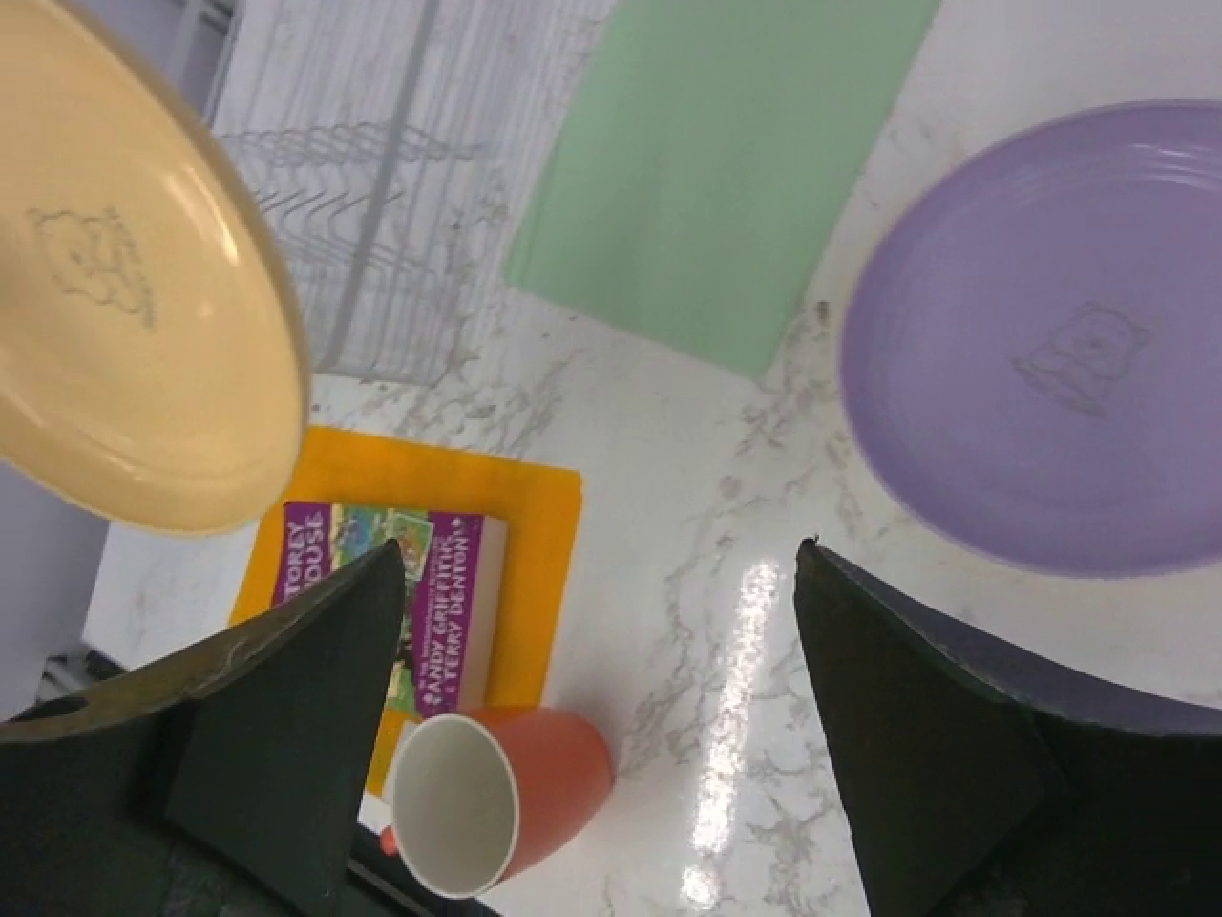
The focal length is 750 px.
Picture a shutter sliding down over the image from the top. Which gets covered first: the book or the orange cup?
the book
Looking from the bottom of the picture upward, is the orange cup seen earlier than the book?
yes
